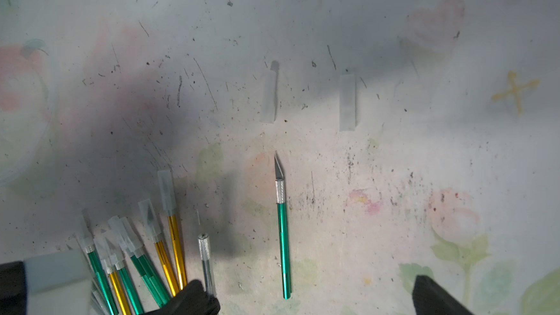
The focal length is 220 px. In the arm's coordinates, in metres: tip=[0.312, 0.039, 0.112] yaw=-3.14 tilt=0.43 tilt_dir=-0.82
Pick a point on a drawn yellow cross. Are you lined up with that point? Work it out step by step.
Drawn yellow cross: at (516, 89)
Where the gripper would land: (339, 205)
Error right in the image ≈ 0.116 m
Error up in the image ≈ 0.091 m
Image right, in the arm's axes = (cos(yaw), sin(yaw)) = (cos(-3.14), sin(-3.14)) = (-1.000, -0.002)
Image up, in the arm's axes = (-sin(yaw), cos(yaw)) = (0.002, -1.000)
Move = error right × image right + error up × image up = 0.116 × (-1.000, -0.002) + 0.091 × (0.002, -1.000) = (-0.116, -0.091) m
Goal = tip + move = (0.312, 0.039) + (-0.116, -0.091) = (0.196, -0.052) m
Distance to move = √((-0.116)² + (-0.091)²) = 0.147 m
Lined up (within 0.02 m)? 0.147 ≥ 0.02, so no
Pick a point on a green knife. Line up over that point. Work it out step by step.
Green knife: at (280, 195)
Where the gripper would land: (339, 205)
Error right in the image ≈ -0.055 m
Error up in the image ≈ 0.005 m
Image right, in the arm's axes = (cos(yaw), sin(yaw)) = (cos(-3.14), sin(-3.14)) = (-1.000, -0.002)
Image up, in the arm's axes = (-sin(yaw), cos(yaw)) = (0.002, -1.000)
Move = error right × image right + error up × image up = -0.055 × (-1.000, -0.002) + 0.005 × (0.002, -1.000) = (0.055, -0.005) m
Goal = tip + move = (0.312, 0.039) + (0.055, -0.005) = (0.367, 0.034) m
Distance to move = √(0.055² + (-0.005)²) = 0.055 m
Already lined up (within 0.02 m)? 0.055 ≥ 0.02, so no
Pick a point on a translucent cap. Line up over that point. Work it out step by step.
Translucent cap: at (165, 178)
Where the gripper would land: (339, 205)
Error right in the image ≈ -0.193 m
Error up in the image ≈ 0.011 m
Image right, in the arm's axes = (cos(yaw), sin(yaw)) = (cos(-3.14), sin(-3.14)) = (-1.000, -0.002)
Image up, in the arm's axes = (-sin(yaw), cos(yaw)) = (0.002, -1.000)
Move = error right × image right + error up × image up = -0.193 × (-1.000, -0.002) + 0.011 × (0.002, -1.000) = (0.193, -0.011) m
Goal = tip + move = (0.312, 0.039) + (0.193, -0.011) = (0.505, 0.028) m
Distance to move = √(0.193² + (-0.011)²) = 0.193 m
Already lined up (within 0.02 m)? 0.193 ≥ 0.02, so no
